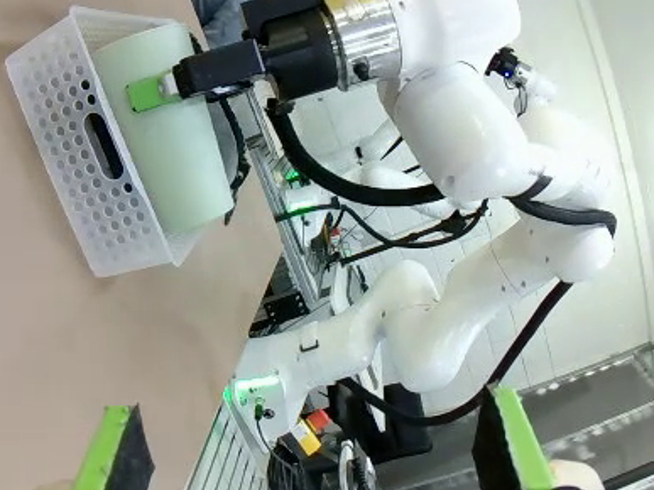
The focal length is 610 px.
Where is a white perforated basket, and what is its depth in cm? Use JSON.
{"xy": [53, 73], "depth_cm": 43.1}
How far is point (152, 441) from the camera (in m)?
0.481
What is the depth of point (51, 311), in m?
0.412
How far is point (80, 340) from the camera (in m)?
0.435
